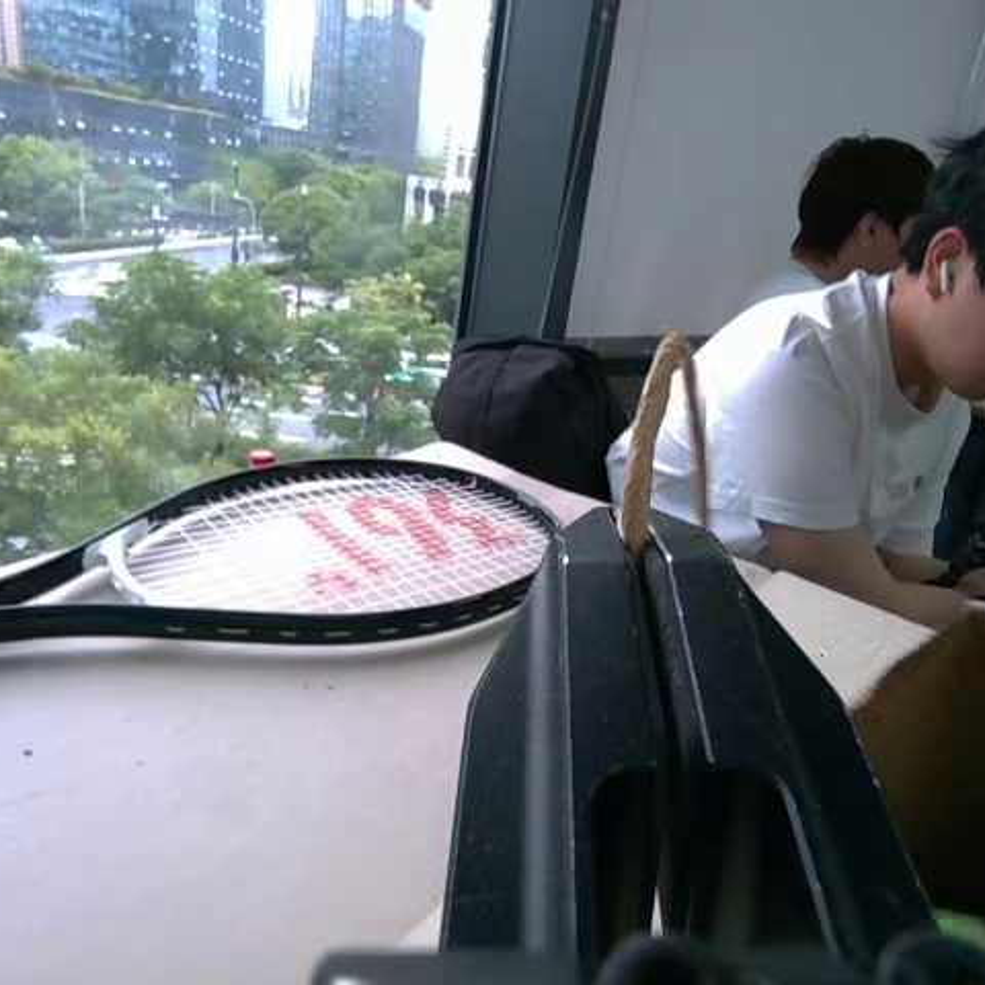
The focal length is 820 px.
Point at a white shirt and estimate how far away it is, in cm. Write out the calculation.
Position in the image: (819, 446)
Edges: (832, 286), (832, 528)
Size in pixels = 528 - 286 = 242 px
Real size ≈ 25.4 cm
Depth = focal length × real size / size in pixels = 820 × 25.4 / 242 = 86.1 cm
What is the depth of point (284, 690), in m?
0.451
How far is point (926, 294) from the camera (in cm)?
79.3
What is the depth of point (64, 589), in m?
0.474
